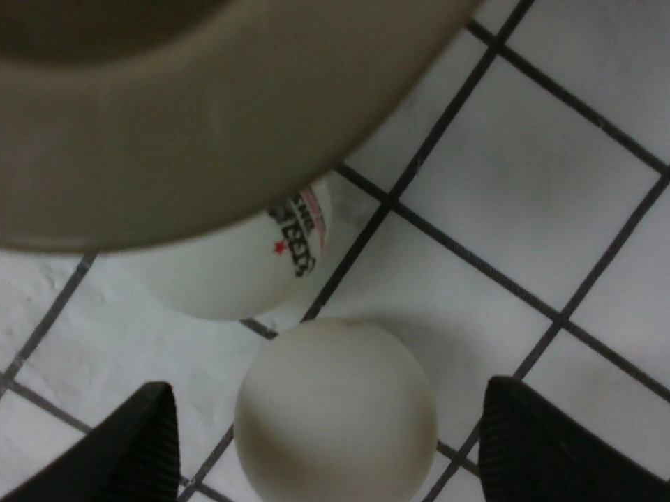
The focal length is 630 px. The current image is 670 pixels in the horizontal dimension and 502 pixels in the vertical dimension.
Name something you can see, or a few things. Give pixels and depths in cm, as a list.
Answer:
- plain ball (336, 412): 11.6 cm
- printed ball (241, 279): 10.8 cm

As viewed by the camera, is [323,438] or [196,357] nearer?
[323,438]

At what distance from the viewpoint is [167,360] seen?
0.14 meters

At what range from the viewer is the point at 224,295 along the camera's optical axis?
0.11 m

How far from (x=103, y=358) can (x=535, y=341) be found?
10.0 cm

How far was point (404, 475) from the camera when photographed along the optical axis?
0.392 feet

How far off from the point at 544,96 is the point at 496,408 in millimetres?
73

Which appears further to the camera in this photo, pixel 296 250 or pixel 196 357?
pixel 196 357

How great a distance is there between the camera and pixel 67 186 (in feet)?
0.17

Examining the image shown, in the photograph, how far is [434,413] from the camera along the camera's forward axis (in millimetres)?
130

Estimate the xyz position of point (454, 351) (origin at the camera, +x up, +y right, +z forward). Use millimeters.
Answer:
(-24, 28, 149)

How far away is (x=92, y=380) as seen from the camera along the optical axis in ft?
0.47

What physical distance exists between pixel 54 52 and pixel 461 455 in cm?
13.2

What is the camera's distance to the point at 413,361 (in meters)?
0.13

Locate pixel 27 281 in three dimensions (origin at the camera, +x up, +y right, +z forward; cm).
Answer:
(-0.7, -6.8, 13.8)

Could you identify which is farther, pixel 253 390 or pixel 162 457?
pixel 253 390

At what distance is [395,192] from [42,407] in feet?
0.31

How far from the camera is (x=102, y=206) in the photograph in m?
0.05
